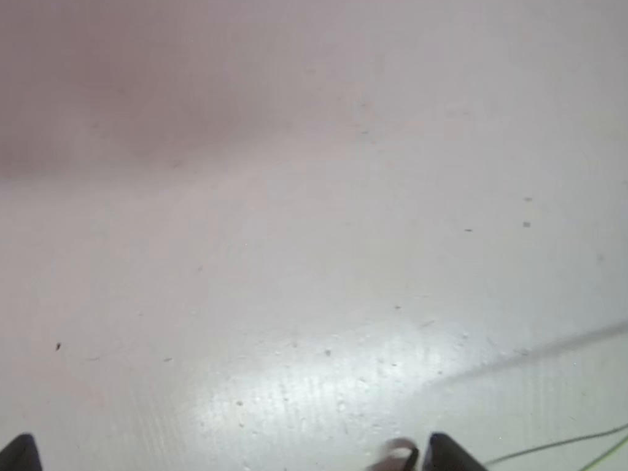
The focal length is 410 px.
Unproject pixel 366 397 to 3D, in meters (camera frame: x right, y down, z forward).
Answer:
(0.022, 0.069, 0.199)

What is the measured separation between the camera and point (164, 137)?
0.492 feet

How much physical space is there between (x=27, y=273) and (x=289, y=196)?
10.9 centimetres

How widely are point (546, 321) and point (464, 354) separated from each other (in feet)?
0.133

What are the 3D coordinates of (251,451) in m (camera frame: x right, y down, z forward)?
(-0.030, 0.092, 0.189)

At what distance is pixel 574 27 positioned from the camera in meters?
0.190

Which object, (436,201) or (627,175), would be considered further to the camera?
(627,175)

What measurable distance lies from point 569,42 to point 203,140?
15.3 centimetres

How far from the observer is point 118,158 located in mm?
146

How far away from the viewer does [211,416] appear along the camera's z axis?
0.180m

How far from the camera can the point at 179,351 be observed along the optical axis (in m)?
0.170

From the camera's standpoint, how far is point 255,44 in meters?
0.154

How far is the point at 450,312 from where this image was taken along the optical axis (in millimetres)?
202

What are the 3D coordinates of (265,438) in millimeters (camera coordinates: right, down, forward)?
(-24, 87, 189)

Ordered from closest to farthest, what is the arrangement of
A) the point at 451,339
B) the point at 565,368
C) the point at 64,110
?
1. the point at 64,110
2. the point at 451,339
3. the point at 565,368

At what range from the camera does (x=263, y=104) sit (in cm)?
15.9

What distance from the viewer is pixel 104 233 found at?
151mm

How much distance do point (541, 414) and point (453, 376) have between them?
51 mm

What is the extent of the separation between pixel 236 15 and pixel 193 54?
2.1cm

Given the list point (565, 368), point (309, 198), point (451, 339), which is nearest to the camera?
point (309, 198)

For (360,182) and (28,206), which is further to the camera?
(360,182)

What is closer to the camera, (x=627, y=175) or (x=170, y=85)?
(x=170, y=85)

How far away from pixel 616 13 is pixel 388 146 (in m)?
0.104
